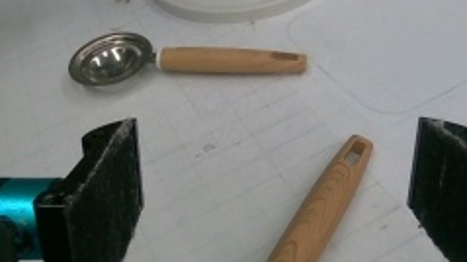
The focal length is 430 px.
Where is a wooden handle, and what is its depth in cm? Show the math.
Pixel: (309, 233)
Opposite edges: (301, 207), (335, 228)
Size in pixels = √((335 − 301)² + (228 − 207)²) = 40 px
Real size ≈ 2.1 cm
Depth = focal length × real size ÷ size in pixels = 430 × 2.1 ÷ 40 = 22.6 cm
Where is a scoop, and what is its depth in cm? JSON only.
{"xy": [116, 55], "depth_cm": 37.7}
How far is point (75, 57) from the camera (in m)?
0.38
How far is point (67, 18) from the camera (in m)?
0.45
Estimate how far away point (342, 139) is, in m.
0.29
